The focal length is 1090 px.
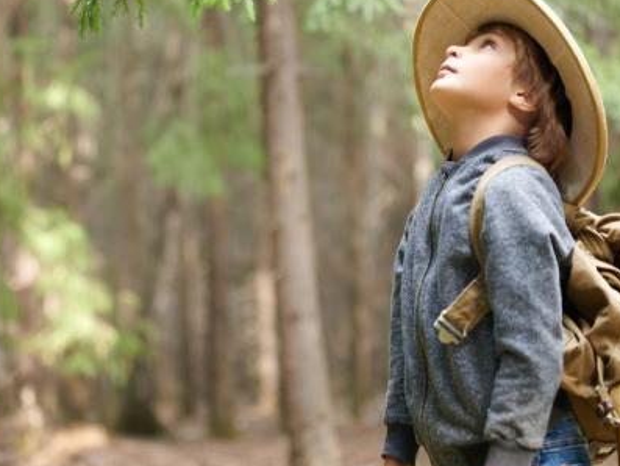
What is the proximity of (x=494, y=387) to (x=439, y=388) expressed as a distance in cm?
19

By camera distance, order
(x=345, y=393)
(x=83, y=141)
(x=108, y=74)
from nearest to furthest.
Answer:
(x=83, y=141) < (x=108, y=74) < (x=345, y=393)

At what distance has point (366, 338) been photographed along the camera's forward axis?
20.9 metres

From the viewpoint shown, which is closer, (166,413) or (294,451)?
(294,451)

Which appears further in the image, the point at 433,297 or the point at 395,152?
the point at 395,152

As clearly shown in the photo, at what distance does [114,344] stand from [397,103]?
6.32 m

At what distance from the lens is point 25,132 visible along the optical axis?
54.2 feet

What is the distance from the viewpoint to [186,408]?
25782 millimetres

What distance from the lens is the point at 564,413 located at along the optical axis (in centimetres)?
262

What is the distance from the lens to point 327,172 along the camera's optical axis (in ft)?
97.2

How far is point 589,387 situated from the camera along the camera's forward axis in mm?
2559

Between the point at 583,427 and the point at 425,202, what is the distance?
2.24 ft

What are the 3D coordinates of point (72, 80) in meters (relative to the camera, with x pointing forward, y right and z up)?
(17.38, -3.84, 2.46)

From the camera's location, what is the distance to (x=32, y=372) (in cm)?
1712

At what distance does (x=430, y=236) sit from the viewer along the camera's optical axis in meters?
2.75

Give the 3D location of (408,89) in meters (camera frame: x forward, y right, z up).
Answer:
(10.59, 0.95, 1.38)

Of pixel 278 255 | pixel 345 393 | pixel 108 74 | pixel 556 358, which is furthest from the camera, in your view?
pixel 345 393

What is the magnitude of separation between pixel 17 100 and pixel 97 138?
1071cm

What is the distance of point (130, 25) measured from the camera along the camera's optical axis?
2141 cm

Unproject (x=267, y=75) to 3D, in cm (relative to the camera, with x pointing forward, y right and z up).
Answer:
(1020, -40, 147)

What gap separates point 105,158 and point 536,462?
1042 inches

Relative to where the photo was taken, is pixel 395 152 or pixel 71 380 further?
pixel 395 152

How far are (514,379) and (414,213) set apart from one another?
2.06 ft
